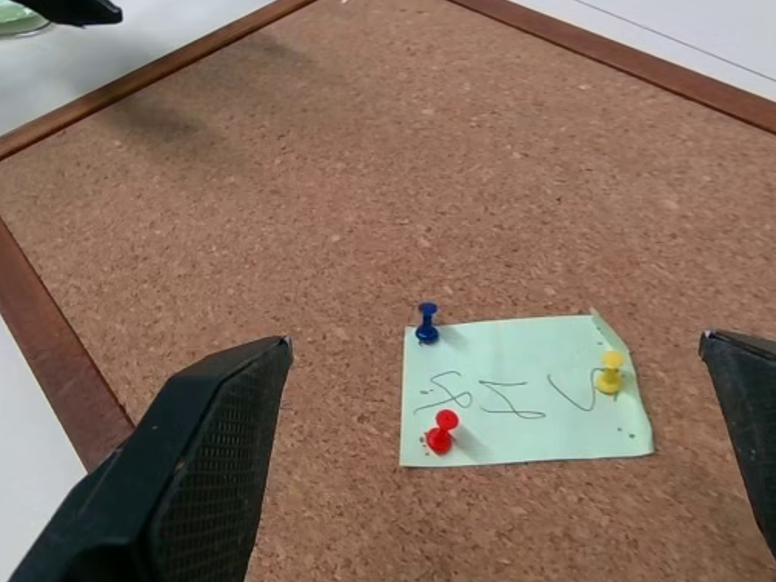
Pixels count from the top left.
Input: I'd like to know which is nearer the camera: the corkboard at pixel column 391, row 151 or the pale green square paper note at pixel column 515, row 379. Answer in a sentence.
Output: The nearer one is the pale green square paper note.
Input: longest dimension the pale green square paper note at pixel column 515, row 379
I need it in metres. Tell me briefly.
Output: Looks like 0.072 m.
